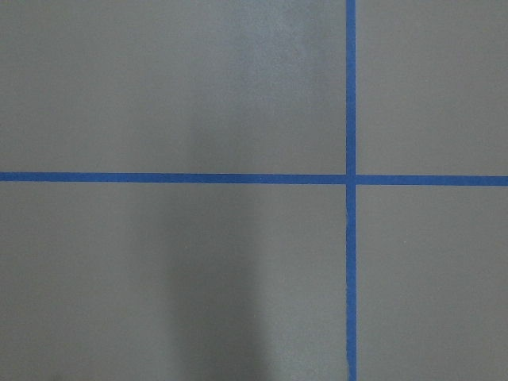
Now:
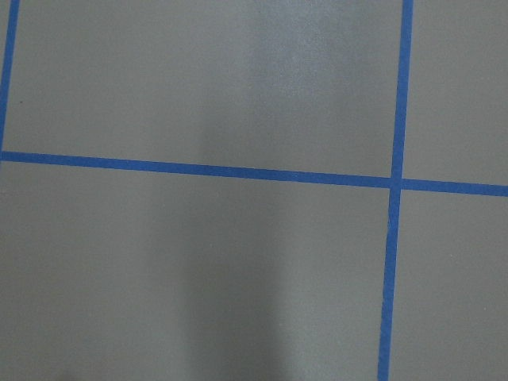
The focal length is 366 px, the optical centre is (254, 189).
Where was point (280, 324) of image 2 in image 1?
[254, 315]
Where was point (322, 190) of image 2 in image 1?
[285, 190]
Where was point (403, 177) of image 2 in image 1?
[357, 173]
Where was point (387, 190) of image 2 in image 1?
[343, 186]
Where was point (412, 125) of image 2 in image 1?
[362, 126]
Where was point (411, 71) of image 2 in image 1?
[358, 78]
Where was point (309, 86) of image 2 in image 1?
[267, 96]
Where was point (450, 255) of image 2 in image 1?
[403, 242]
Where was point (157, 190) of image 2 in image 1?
[133, 199]
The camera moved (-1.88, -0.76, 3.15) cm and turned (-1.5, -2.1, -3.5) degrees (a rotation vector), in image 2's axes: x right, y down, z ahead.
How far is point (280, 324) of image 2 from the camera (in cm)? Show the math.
In image 1: (254, 315)
Lens distortion: small
With the camera's turn undone = (254, 315) rotated by (1.5, 2.1, 3.5) degrees = (260, 305)
Parallax in x = 260 - 280 = -20 px
Pixels from centre = 260 - 254 = 6 px
Depth = (focal length * move right - pixels from centre * move ahead) / parallax = (366 * (-1.88) - 6 * 3.15) / (-20) = (-688.08 - 18.9) / (-20) = -706.98 / (-20) = 35.3 cm
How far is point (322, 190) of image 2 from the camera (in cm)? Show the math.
In image 1: (285, 190)
Lens distortion: small
With the camera's turn undone = (285, 190) rotated by (1.5, 2.1, 3.5) degrees = (299, 183)
Parallax in x = 299 - 322 = -23 px
Pixels from centre = 299 - 254 = 45 px
Depth = (focal length * move right - pixels from centre * move ahead) / parallax = (366 * (-1.88) - 45 * 3.15) / (-23) = (-688.08 - 141.75) / (-23) = -829.83 / (-23) = 36.1 cm
